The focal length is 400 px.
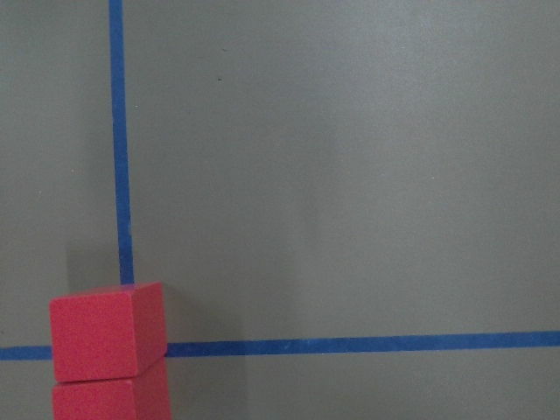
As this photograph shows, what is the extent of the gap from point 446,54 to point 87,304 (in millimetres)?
280

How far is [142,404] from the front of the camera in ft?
0.787

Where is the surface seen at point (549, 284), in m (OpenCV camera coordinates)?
(0.176, 0.050, 0.262)

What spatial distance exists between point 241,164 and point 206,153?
0.026 m

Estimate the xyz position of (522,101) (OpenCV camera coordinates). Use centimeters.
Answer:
(16.2, -7.1, 26.8)

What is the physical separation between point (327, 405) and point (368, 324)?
0.061 meters

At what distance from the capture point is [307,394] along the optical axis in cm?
27.2

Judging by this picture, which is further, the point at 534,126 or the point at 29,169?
the point at 29,169

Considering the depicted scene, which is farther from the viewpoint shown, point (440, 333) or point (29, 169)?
point (29, 169)

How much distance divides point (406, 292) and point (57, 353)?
8.66 inches

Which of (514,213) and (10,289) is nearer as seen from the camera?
(514,213)

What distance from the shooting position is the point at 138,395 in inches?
9.32

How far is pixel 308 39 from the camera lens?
0.927 feet

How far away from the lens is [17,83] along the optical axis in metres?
0.300

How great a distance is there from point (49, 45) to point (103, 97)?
0.059 m

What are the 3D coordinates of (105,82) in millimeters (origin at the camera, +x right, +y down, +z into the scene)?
(-127, -92, 294)

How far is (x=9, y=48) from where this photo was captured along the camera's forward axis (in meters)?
0.302

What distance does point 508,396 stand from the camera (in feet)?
0.854

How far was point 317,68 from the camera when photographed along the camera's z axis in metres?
0.281

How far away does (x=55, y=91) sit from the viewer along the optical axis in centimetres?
29.7

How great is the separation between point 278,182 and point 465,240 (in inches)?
5.15
